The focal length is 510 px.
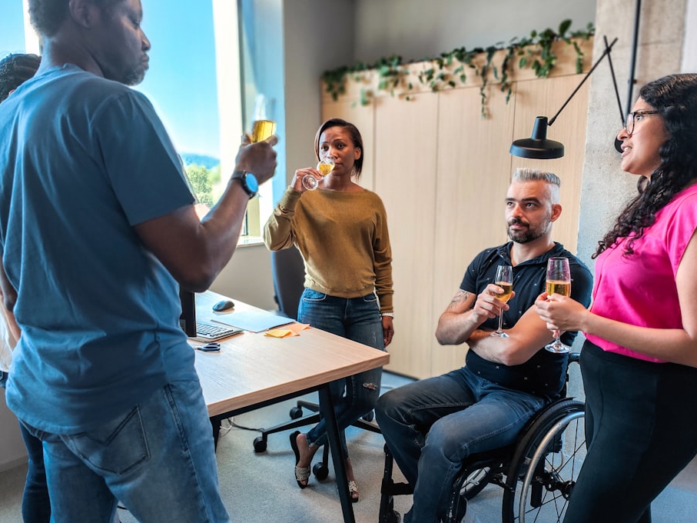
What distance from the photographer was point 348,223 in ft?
7.14

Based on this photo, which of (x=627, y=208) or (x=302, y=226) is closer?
(x=627, y=208)

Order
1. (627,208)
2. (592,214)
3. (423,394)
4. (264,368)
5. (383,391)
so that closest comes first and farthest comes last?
(627,208), (264,368), (423,394), (592,214), (383,391)

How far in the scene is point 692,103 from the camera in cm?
112

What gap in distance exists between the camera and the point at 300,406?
2.89 m

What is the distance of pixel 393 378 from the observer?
3468 mm

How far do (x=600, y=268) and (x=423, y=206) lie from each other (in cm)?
204

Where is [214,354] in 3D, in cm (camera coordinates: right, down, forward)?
(-43, 30, 164)

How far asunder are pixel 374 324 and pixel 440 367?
48.7 inches

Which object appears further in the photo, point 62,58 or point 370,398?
point 370,398

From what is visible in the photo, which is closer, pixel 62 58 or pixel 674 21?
pixel 62 58

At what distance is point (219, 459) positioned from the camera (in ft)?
8.09

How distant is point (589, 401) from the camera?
128cm

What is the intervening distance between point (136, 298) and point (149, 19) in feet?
9.30

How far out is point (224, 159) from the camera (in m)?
3.60

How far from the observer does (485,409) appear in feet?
5.36

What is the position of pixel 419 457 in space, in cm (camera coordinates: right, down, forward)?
(24, 66, 170)

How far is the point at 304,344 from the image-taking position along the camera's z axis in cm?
174

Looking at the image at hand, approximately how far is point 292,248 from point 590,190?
1.49 meters

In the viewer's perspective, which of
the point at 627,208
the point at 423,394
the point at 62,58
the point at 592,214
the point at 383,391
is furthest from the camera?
the point at 383,391

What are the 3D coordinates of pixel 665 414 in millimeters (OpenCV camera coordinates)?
(700, 339, 1109)

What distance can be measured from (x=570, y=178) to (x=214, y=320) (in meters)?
1.91

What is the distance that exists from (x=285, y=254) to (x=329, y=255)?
62cm
